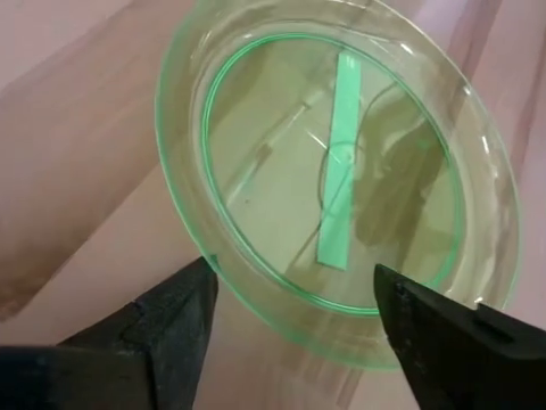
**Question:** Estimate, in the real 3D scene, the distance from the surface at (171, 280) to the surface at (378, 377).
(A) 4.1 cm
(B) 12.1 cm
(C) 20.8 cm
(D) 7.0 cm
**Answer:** D

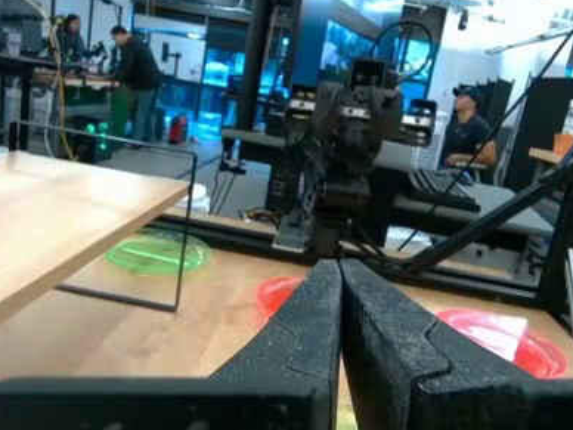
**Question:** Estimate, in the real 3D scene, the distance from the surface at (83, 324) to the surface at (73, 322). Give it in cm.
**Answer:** 1.0 cm

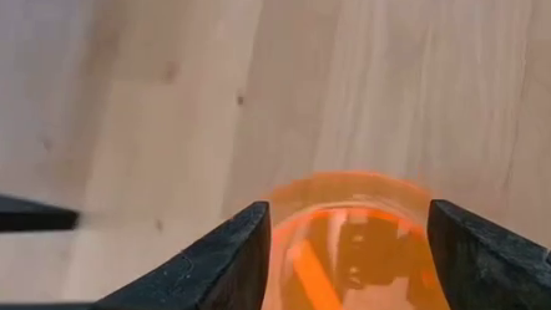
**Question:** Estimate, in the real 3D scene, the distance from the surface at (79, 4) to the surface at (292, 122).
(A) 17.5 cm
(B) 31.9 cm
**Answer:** A

